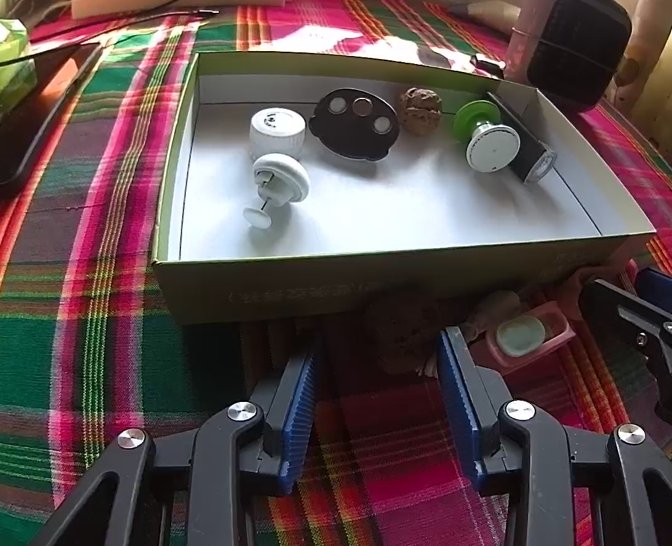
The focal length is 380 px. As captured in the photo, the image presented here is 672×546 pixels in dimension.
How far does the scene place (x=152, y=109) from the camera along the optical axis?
192 millimetres

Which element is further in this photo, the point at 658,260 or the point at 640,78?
the point at 640,78

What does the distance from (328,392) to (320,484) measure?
32 millimetres

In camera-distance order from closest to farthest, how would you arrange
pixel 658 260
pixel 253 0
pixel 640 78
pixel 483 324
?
pixel 483 324
pixel 658 260
pixel 253 0
pixel 640 78

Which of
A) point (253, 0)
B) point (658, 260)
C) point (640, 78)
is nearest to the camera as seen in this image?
point (658, 260)

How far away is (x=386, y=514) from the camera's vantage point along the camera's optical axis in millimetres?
102

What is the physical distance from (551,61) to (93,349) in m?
0.380

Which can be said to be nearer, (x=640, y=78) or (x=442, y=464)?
(x=442, y=464)

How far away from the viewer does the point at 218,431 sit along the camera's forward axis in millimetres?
76

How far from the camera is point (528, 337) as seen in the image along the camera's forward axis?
123 mm

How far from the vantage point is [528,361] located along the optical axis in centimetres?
12.4

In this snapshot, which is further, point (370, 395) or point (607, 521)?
point (370, 395)

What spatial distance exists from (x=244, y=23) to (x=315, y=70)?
14.8cm

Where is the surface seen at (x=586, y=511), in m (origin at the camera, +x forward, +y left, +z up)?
(0.104, -0.094, -0.098)

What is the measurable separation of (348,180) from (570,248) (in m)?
0.108

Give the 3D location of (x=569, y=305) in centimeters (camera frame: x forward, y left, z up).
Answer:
(14.9, -10.5, -1.7)

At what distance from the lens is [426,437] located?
0.390 feet

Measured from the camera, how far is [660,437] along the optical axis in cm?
12.3

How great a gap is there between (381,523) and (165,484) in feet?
0.222

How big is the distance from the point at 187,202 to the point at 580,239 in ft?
0.548

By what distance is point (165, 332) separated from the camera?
125mm

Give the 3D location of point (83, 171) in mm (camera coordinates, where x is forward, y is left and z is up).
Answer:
(159, 132, 48)

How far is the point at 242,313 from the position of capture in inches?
5.02
